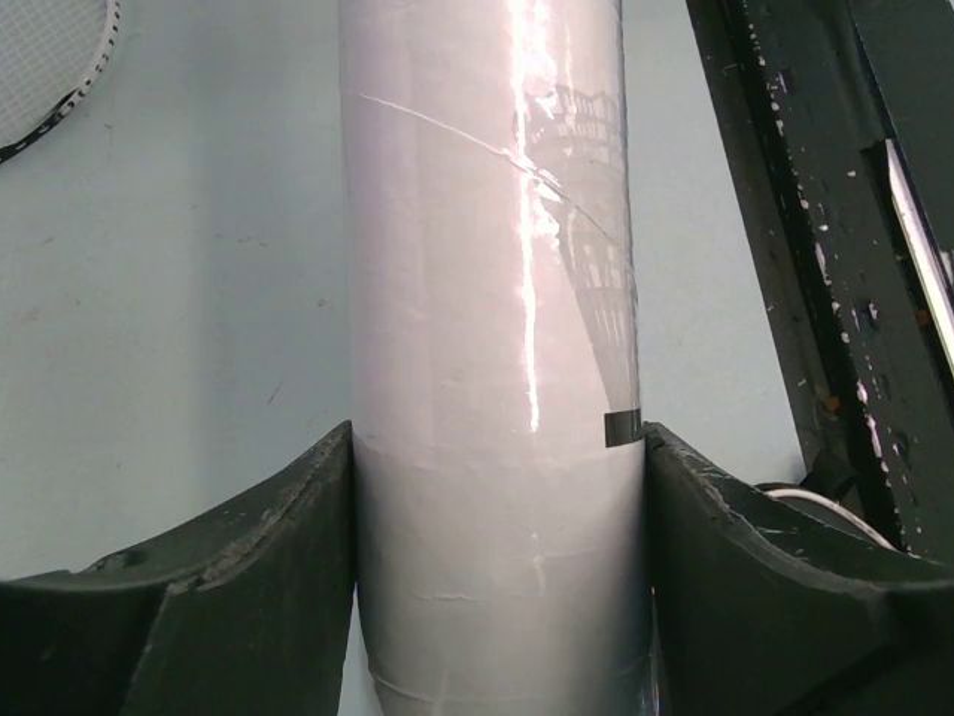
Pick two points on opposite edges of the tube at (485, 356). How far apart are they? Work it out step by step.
Actual size ~ 5.3 cm
Edges: (353, 362), (635, 351)
Apparent size = sqrt((635 - 353)**2 + (362 - 351)**2) = 282 px
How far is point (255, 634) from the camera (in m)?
0.08
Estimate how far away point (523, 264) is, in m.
0.11
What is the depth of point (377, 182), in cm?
11.5
